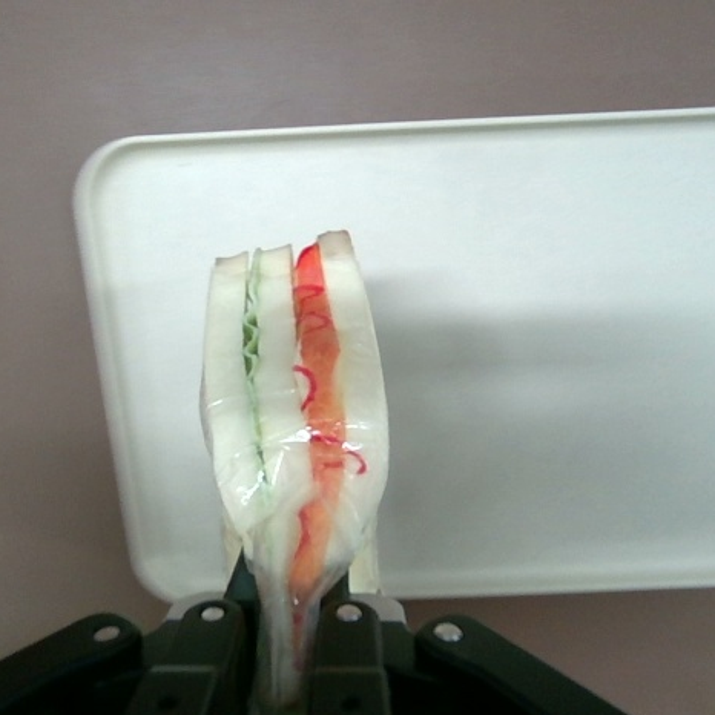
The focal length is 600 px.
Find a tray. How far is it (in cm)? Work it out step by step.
Location: (596, 284)
Endpoints: (450, 122), (473, 594)
Span in the image = √((473 - 450)² + (594 - 122)²) = 473 px
Real span ≈ 26.9 cm
Depth = focal length · real span / span in the image = 600 · 26.9 / 473 = 34.1 cm
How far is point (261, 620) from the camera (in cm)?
12.4
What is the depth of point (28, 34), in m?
0.285
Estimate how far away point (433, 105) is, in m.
0.291
